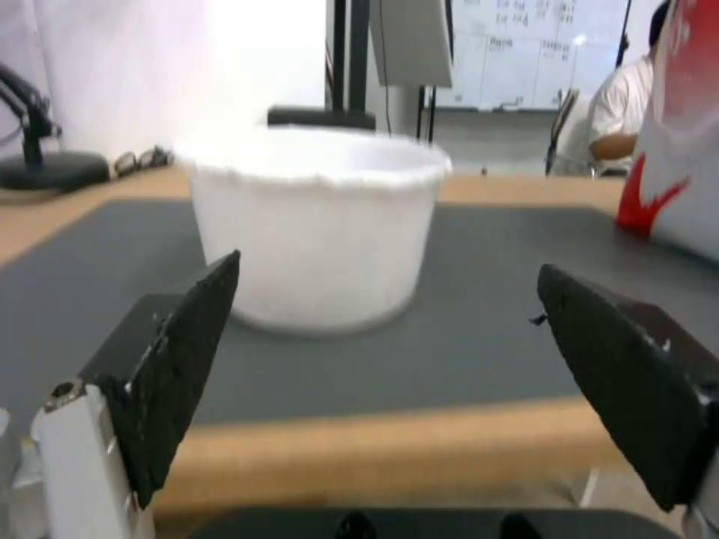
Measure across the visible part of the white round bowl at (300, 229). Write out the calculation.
Actual span ~ 18.0 cm
Opposite edges: (198, 222), (425, 239)
Span in pixels = sqrt((425 - 198)**2 + (239 - 222)**2) = 228 px
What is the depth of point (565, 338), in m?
0.11
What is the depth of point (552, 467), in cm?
21.9
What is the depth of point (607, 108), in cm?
187.6
